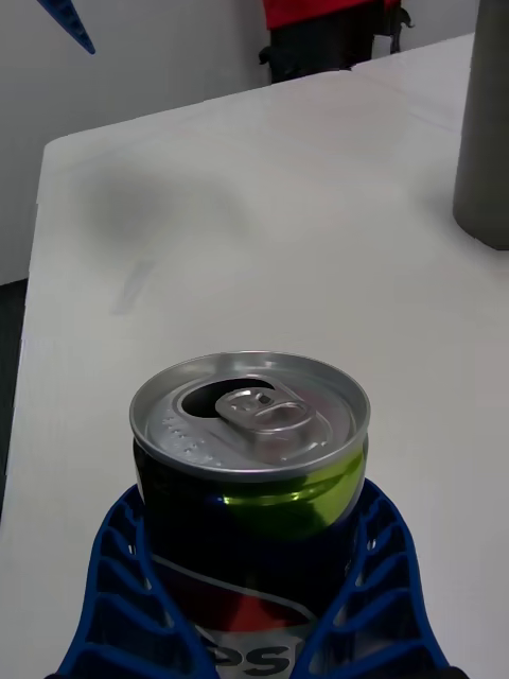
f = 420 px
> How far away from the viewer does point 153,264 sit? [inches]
It's 16 inches away.
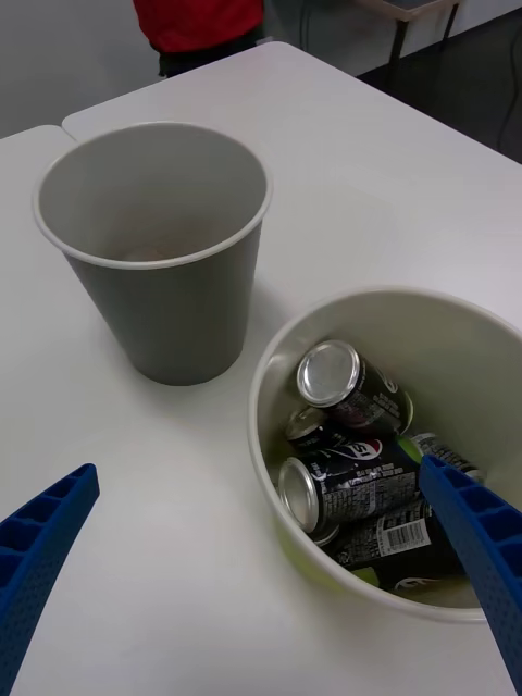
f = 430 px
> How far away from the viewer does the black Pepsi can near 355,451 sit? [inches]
It's 12 inches away.
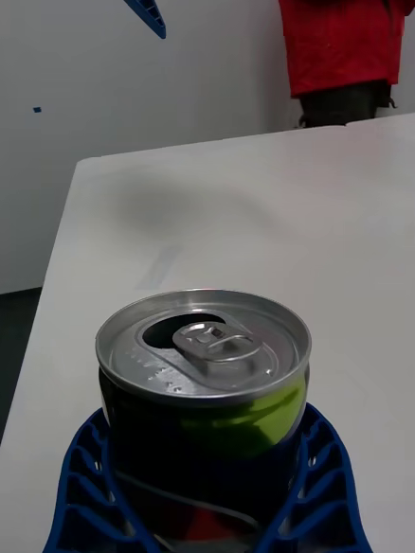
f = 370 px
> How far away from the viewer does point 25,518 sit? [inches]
It's 6 inches away.
